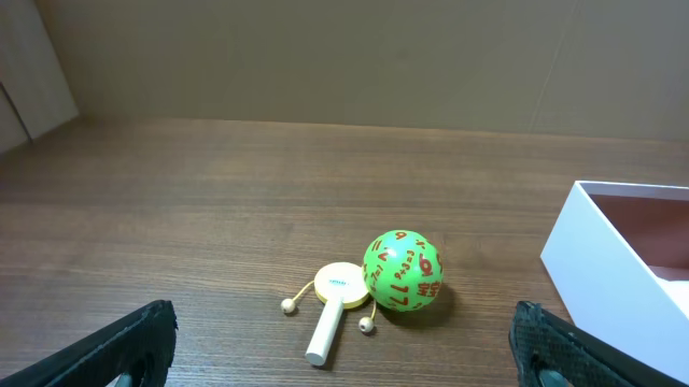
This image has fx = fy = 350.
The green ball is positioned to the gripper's right.
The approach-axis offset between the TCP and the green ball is 14 cm.
